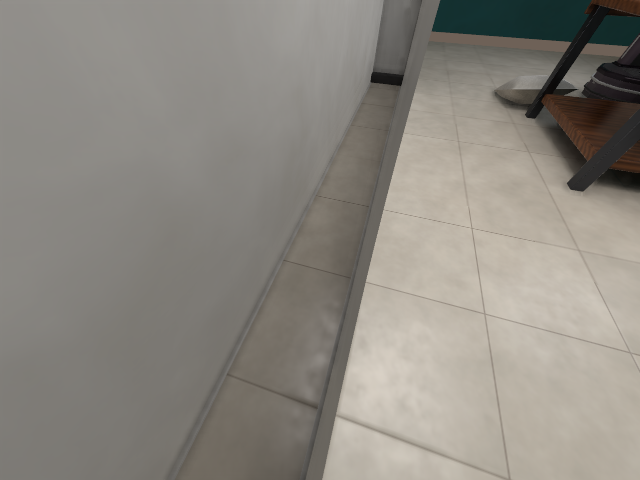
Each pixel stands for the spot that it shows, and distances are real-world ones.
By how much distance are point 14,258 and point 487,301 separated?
1200 mm

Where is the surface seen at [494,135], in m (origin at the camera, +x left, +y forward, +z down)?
(-1.335, 1.815, -0.800)

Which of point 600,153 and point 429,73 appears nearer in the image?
point 600,153

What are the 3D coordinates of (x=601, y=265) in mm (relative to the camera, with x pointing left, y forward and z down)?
(-1240, 1045, 112)

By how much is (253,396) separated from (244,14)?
0.949 metres

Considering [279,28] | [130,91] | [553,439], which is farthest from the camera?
[553,439]

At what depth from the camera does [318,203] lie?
4.196 ft

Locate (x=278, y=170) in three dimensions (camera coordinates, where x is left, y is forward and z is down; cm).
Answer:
(14.0, 79.9, -23.4)

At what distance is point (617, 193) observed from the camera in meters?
1.377

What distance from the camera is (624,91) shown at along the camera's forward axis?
6.681ft

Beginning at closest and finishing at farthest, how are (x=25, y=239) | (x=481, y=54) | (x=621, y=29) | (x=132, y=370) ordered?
(x=25, y=239)
(x=132, y=370)
(x=481, y=54)
(x=621, y=29)

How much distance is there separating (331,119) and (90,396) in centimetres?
138.9

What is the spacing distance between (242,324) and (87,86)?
71.6 centimetres

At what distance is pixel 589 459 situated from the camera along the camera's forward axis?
0.634 m

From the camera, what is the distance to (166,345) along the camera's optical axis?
476mm

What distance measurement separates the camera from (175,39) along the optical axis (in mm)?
344

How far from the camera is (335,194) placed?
1.330m

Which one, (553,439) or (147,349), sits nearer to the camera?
(147,349)

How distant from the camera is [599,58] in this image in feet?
11.053

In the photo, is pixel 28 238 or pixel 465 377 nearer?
pixel 28 238

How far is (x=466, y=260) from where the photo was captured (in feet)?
3.447

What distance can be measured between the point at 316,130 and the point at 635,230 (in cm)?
166.2

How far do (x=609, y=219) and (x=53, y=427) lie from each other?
2.102 metres
